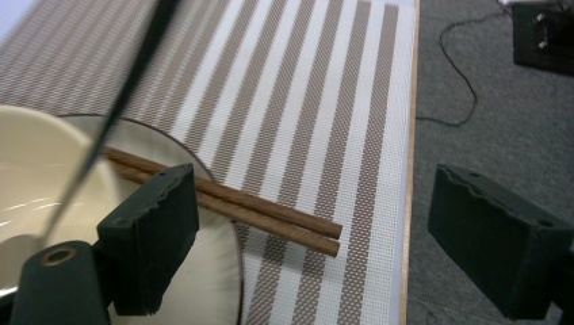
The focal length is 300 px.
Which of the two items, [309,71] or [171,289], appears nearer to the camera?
[171,289]

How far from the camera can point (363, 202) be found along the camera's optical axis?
175mm

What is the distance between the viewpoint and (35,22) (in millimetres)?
227

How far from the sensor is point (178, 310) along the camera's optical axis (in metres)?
0.143

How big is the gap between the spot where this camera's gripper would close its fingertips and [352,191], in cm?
7.3

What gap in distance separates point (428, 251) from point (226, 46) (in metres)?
0.780

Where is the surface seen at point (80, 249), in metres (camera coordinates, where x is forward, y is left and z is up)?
(0.061, 0.043, -0.018)

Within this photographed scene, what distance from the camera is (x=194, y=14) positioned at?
0.765 feet

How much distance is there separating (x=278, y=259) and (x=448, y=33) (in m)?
1.235

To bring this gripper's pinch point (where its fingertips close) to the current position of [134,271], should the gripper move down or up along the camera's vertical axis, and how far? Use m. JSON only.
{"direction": "down", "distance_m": 0.017}

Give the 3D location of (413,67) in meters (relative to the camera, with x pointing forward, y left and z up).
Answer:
(0.223, -0.097, 0.072)

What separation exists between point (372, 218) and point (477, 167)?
0.882m

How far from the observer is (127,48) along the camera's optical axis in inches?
8.59

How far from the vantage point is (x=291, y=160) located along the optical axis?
185 mm

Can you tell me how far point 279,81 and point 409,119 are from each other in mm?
93

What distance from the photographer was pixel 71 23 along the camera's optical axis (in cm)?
22.7

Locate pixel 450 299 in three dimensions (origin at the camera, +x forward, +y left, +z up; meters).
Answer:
(0.740, -0.416, -0.350)

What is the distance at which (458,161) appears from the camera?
0.887 metres

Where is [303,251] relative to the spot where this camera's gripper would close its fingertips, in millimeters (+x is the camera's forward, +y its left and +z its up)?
(51, -1, -43)

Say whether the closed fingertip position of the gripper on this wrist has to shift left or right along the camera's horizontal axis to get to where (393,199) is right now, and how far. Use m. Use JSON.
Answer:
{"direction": "right", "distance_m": 0.055}

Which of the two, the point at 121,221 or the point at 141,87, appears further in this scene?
the point at 141,87

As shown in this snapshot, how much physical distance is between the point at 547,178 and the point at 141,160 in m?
1.115

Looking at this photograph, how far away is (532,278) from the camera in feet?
0.207

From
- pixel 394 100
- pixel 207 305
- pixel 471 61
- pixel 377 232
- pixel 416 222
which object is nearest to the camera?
pixel 207 305

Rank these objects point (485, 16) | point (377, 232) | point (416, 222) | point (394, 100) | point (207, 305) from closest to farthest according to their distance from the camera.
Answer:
point (207, 305)
point (377, 232)
point (394, 100)
point (416, 222)
point (485, 16)

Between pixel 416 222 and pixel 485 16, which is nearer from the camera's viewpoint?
pixel 416 222

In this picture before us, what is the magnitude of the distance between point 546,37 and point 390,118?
128.0 centimetres
